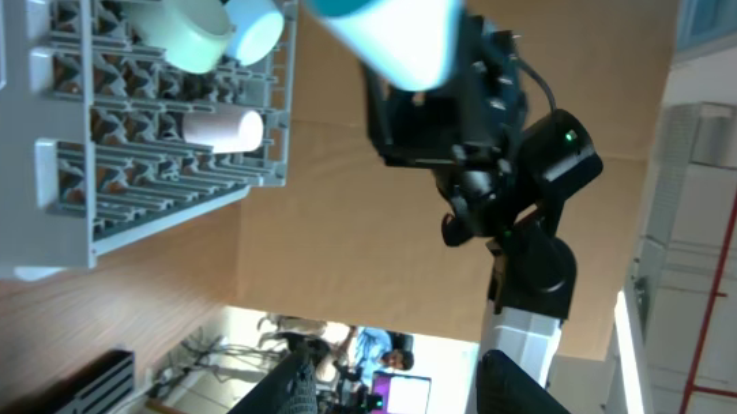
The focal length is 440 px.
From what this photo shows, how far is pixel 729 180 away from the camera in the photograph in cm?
266.3

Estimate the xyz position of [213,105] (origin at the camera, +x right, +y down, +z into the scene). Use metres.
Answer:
(-0.207, -0.135, 0.607)

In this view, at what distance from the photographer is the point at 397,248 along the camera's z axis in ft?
2.897

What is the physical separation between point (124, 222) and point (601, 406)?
392.1cm

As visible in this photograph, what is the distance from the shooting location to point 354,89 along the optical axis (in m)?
0.841

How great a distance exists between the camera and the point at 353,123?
85.2 cm

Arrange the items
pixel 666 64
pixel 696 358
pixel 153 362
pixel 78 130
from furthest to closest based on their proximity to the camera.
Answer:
1. pixel 696 358
2. pixel 666 64
3. pixel 153 362
4. pixel 78 130

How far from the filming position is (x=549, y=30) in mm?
767

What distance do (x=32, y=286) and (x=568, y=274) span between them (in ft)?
1.682

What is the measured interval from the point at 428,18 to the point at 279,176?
0.658 metres

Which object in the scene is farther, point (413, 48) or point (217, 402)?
point (217, 402)

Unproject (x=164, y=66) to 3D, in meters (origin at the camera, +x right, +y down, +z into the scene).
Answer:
(-0.260, -0.180, 0.584)

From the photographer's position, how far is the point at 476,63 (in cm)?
27.0

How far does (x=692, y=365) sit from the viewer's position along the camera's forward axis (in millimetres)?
2867

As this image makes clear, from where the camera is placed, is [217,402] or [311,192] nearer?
[311,192]

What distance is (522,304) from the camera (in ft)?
1.144

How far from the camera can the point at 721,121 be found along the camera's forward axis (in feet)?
8.704

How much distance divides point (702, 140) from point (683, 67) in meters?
1.275

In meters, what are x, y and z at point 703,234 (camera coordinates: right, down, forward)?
(2.211, 0.184, 2.756)

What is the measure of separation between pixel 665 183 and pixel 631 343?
3.749ft

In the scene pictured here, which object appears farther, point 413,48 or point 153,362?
point 153,362

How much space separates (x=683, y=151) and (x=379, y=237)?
114.48 inches

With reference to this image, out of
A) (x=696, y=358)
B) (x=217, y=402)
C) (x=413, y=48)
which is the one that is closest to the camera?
(x=413, y=48)
